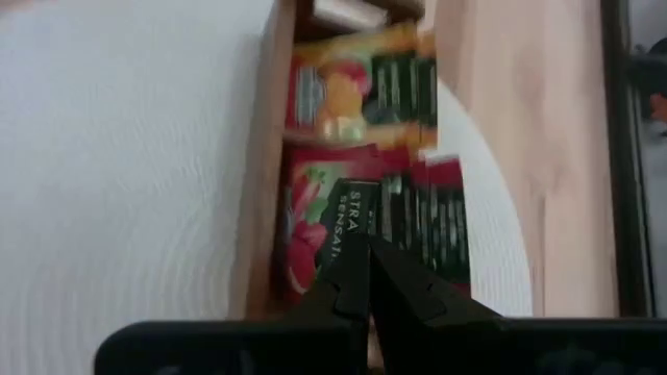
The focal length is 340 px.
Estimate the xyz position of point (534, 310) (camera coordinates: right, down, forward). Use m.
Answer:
(0.149, 0.091, 0.252)

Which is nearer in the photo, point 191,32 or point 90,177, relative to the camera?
point 90,177

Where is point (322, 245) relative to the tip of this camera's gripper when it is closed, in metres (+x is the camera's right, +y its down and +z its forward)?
(-0.015, 0.004, 0.026)

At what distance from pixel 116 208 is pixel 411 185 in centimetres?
13.4

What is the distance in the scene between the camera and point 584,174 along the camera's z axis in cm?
31.3

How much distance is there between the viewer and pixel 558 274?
0.889 feet

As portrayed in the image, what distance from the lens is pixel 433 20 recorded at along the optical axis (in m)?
0.270

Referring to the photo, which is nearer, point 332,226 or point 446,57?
point 332,226

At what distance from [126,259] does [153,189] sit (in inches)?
1.35

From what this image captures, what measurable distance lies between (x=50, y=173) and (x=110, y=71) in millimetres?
56

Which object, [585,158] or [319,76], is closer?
[319,76]

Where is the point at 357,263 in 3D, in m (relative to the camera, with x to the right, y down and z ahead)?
(0.006, 0.018, 0.083)

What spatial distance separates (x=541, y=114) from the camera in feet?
0.998

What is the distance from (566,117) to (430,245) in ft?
0.884

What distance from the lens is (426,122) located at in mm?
164

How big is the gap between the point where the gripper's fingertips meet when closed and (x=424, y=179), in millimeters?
53

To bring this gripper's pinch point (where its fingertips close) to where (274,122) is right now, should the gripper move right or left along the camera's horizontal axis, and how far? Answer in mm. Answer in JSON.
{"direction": "left", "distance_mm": 36}

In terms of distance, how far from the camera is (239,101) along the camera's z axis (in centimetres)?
19.0

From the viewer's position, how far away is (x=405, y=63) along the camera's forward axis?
0.172 metres

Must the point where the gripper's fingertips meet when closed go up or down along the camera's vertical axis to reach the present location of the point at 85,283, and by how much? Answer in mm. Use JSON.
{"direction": "down", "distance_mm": 22}

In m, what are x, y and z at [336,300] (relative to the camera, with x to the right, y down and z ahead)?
(0.000, 0.021, 0.064)

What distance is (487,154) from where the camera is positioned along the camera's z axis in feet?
0.862

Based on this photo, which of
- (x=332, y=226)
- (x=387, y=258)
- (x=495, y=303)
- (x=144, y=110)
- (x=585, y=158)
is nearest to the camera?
(x=387, y=258)

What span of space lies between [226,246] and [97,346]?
6.5cm

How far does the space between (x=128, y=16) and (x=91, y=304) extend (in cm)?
14.3

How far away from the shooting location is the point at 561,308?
0.868 ft

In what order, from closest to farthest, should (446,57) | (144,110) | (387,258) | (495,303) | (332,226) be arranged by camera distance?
(387,258)
(332,226)
(144,110)
(495,303)
(446,57)
